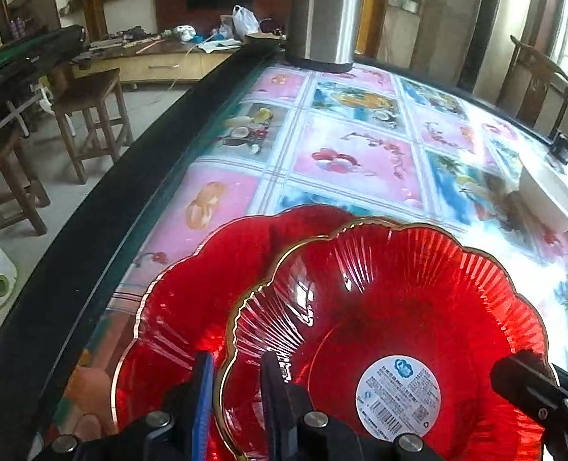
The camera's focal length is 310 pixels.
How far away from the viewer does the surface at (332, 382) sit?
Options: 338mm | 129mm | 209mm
129mm
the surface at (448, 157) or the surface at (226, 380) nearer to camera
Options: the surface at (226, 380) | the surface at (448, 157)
the surface at (226, 380)
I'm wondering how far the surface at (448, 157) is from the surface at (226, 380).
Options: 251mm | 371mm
371mm
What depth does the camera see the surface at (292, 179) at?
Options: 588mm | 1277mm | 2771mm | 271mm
271mm
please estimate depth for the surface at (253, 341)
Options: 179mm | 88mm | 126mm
126mm
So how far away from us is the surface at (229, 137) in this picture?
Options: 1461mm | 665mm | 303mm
303mm
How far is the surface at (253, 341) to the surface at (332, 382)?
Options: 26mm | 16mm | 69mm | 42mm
42mm
